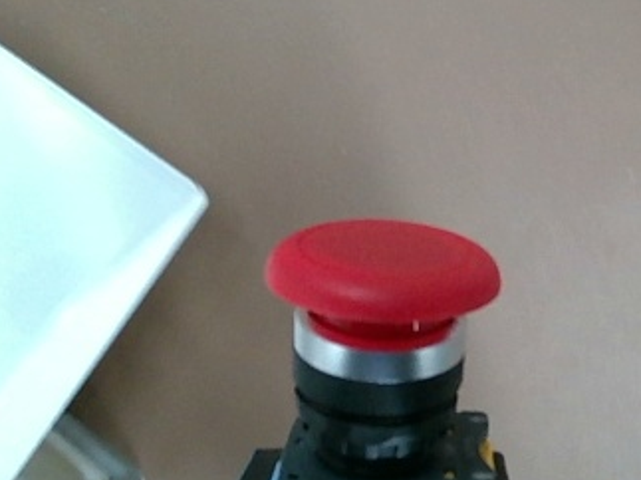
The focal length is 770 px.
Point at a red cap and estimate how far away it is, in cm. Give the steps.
Location: (380, 284)
Edge pixels: (268, 285), (499, 285)
Span in pixels = 499 - 268 = 231 px
True span ≈ 3.9 cm
Depth = focal length * true span / span in pixels = 770 * 3.9 / 231 = 13.0 cm
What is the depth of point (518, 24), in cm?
44.6
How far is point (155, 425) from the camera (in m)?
0.447
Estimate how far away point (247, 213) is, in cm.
45.1
